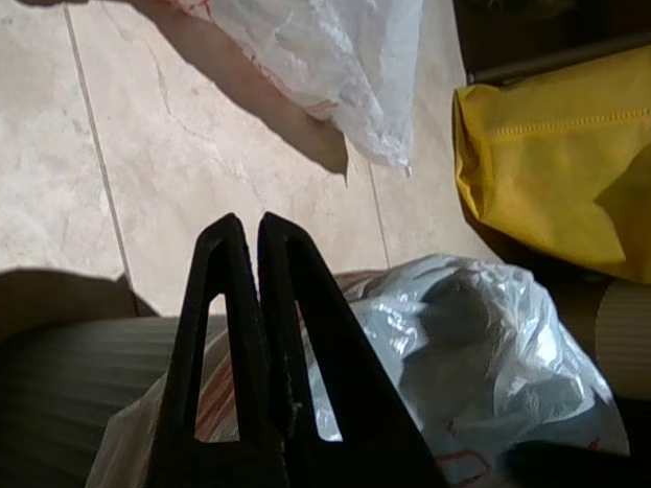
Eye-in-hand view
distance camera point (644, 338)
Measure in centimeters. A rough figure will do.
71 cm from the camera.
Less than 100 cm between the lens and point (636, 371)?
Yes.
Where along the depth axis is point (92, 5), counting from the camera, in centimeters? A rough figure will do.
Roughly 42 cm.
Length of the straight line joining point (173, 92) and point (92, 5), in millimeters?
Estimated: 82 mm.
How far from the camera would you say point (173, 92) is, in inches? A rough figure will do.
Roughly 19 in.
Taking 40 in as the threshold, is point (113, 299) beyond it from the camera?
No.
